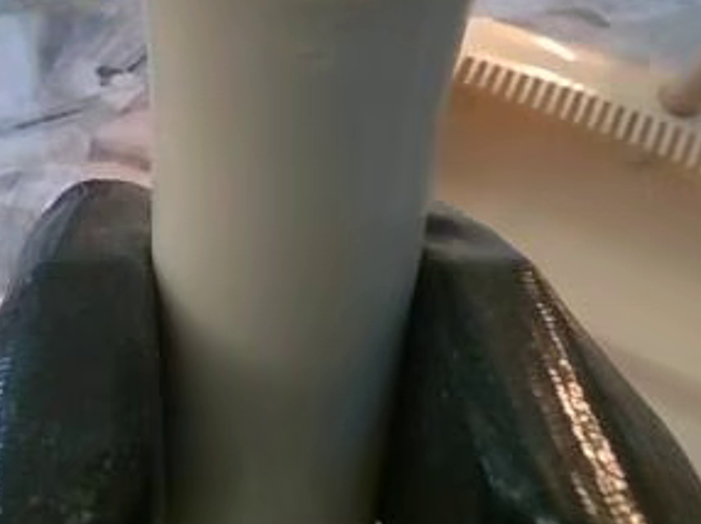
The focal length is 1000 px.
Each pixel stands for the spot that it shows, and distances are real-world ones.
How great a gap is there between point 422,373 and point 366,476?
0.014 m

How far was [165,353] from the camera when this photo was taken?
0.250 ft

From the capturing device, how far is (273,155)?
2.58 inches

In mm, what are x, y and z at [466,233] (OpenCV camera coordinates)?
(9, -2, 83)

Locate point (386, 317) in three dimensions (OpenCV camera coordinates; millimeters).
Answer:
(2, 4, 75)

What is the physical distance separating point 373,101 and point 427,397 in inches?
0.89

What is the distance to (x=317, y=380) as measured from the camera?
76mm

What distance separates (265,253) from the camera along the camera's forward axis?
0.069 m

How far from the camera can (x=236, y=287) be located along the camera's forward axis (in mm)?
71

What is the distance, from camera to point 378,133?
0.066 metres

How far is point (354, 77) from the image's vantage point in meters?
0.063

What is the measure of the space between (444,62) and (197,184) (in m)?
0.019

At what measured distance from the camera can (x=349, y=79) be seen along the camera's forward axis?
0.207 ft

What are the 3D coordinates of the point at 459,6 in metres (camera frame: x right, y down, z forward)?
(0.007, -0.017, 0.068)

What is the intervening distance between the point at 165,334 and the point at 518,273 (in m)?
0.027

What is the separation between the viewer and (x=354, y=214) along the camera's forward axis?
0.069 meters
